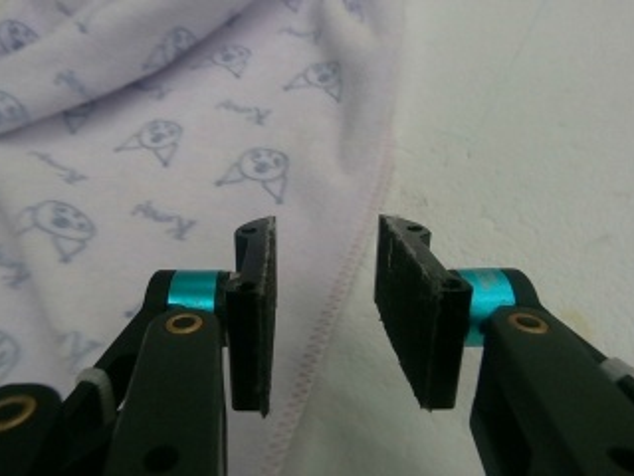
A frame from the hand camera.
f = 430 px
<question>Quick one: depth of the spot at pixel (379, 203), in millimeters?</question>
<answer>158mm.</answer>
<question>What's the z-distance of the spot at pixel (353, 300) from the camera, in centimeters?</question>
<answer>13.7cm.</answer>
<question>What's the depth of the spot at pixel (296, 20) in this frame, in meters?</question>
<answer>0.220m.</answer>
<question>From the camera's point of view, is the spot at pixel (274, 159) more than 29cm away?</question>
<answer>No.</answer>
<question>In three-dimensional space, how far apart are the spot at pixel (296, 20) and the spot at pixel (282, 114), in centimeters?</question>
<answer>6.7cm.</answer>
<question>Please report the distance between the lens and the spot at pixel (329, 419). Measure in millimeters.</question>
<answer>118mm.</answer>
